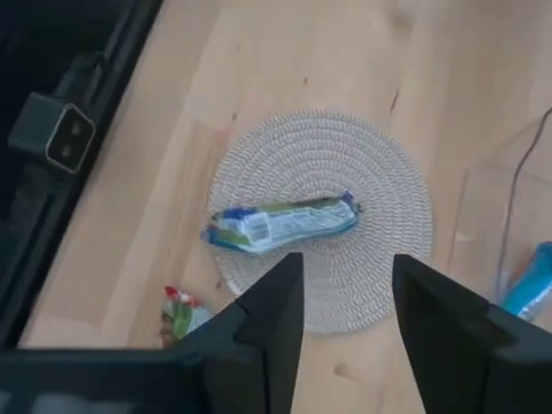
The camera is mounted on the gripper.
What distance separates the point at (474, 188) from the camera, in centimeters? No need to be exact. Answer in a sentence. In camera coordinates, the point at (474, 188) has a depth of 35 cm.
Let me check the distance from the point at (306, 155) to the point at (474, 188). Use centimeters. No need to be exact. Answer in a sentence. A string stretched from the point at (306, 155) to the point at (474, 188) would measure 17 cm.
What's the camera-distance offset of the point at (64, 53) beyond the point at (490, 308), in centimeters? No need to be exact. Answer in a sentence. The distance from the camera to the point at (64, 53) exceeds that to the point at (490, 308) by 26 cm.
What distance separates the point at (443, 125) from the camera, in centimeters? No need to be exact. Answer in a sentence. The point at (443, 125) lies at roughly 35 cm from the camera.
From where this photo was taken, how far away is the point at (416, 16), in centimeters? No need to be exact. Answer in a sentence. The camera is separated from the point at (416, 16) by 37 cm.
From the camera, how far is the point at (132, 74), in centimeters? No need to be exact. Answer in a sentence. In camera coordinates, the point at (132, 74) has a depth of 33 cm.
Length of the straight line joining the point at (490, 308) and the point at (443, 125), in centimeters? No need to be exact. Reply in plain English. Straight-line distance, the point at (490, 308) to the point at (443, 125): 33 cm.
